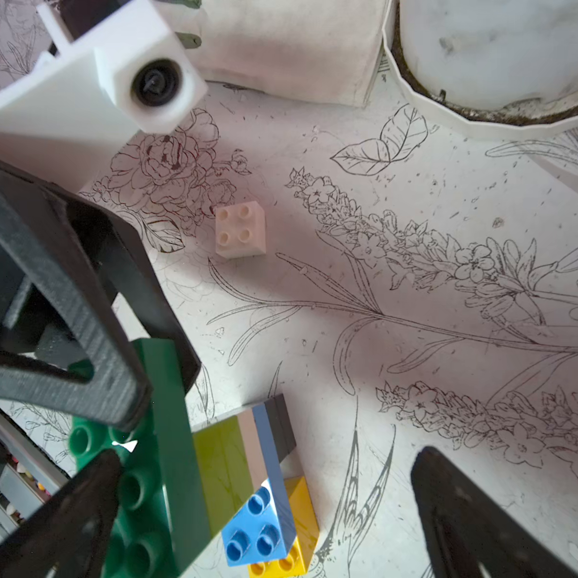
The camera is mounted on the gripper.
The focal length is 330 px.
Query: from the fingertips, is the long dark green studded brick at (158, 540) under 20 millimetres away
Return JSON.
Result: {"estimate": false}
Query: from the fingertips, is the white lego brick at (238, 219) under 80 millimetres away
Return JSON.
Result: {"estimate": false}
